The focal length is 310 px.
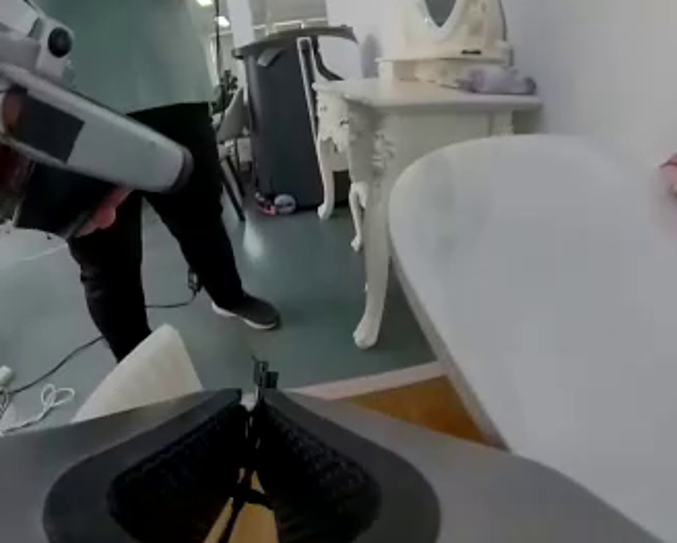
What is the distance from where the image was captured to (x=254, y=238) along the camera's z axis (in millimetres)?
1716

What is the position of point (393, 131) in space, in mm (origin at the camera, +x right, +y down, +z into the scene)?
(133, -314, 680)

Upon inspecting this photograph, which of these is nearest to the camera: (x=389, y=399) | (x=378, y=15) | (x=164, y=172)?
(x=164, y=172)

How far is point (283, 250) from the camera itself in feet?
5.247

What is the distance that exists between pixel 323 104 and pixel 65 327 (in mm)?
1594

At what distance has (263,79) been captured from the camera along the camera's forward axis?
150.6 centimetres

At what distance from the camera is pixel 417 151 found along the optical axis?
0.726 meters

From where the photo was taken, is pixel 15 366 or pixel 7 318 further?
pixel 7 318

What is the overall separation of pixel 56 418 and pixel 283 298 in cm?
99.6

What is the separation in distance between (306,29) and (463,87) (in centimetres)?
117.2

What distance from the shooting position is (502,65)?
28.45 inches

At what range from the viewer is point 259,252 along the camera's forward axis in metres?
1.592

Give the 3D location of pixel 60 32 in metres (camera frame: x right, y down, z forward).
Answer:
(-0.148, -0.137, 0.099)

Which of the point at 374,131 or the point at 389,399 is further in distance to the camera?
the point at 374,131

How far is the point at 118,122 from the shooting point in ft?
0.309

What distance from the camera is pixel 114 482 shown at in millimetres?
43

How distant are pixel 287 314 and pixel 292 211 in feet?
3.103

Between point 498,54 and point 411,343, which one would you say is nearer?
point 498,54

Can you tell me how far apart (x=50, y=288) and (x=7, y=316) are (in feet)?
0.986

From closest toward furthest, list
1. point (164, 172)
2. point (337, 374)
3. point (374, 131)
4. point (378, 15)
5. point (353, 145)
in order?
point (164, 172), point (374, 131), point (353, 145), point (337, 374), point (378, 15)

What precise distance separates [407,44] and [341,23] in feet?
4.623

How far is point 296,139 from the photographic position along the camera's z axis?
1.719 metres

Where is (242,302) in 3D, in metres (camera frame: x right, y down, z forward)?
(-0.365, 0.123, 1.154)
